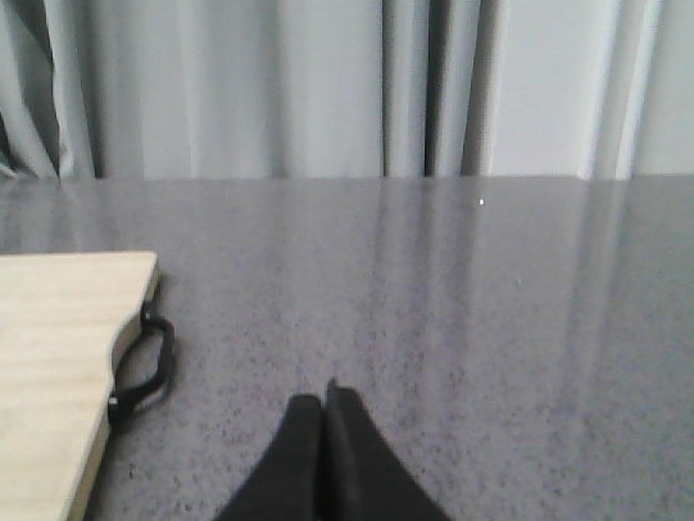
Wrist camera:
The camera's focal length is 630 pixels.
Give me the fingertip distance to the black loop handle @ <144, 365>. About 0.246 metres.
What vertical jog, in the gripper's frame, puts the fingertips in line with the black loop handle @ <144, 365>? 0.098 metres down.
